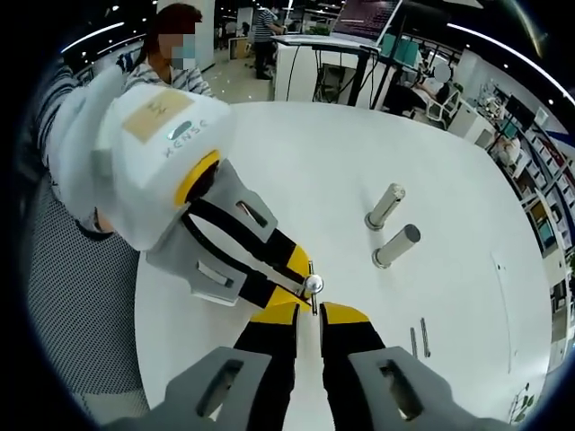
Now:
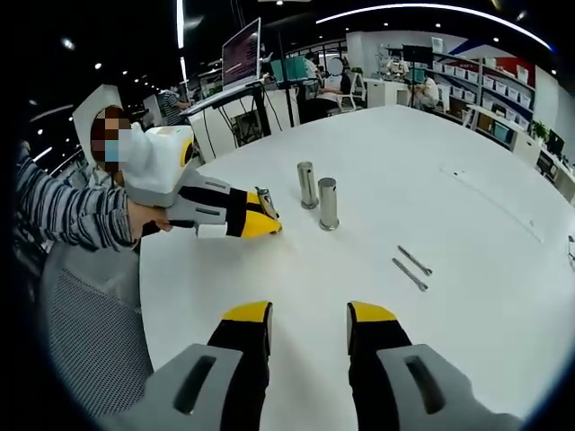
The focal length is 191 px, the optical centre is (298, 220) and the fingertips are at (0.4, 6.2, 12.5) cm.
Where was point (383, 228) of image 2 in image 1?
[421, 292]
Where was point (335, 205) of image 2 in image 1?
[401, 253]
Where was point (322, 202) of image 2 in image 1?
[391, 240]
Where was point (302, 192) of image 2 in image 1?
[375, 208]
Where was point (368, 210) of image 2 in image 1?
[419, 264]
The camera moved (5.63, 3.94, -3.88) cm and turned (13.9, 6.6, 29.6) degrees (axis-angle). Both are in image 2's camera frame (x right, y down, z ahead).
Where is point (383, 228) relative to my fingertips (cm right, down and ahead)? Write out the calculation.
In image 1: (421, 292)
Lens distortion: too large to triangulate
Estimated depth: about 22.2 cm
Right of the camera: about 10.5 cm
Down from the camera: about 1.0 cm
Offset = (right, down, depth) - fingertips = (10.5, 1.0, 22.2) - (0.4, 6.2, 12.5) = (10.1, -5.2, 9.7) cm
Between the fingers? no
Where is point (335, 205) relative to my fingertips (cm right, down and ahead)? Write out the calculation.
In image 1: (401, 253)
Lens distortion: too large to triangulate
Estimated depth: about 21.3 cm
Right of the camera = (x - centre x) * depth / focal length = (335 - 298) * 21.3 / 191 = 4.1 cm
Down from the camera = (y - centre y) * depth / focal length = (205 - 220) * 21.3 / 191 = -1.7 cm
Offset = (right, down, depth) - fingertips = (4.1, -1.7, 21.3) - (0.4, 6.2, 12.5) = (3.7, -7.9, 8.8) cm
Between the fingers? no
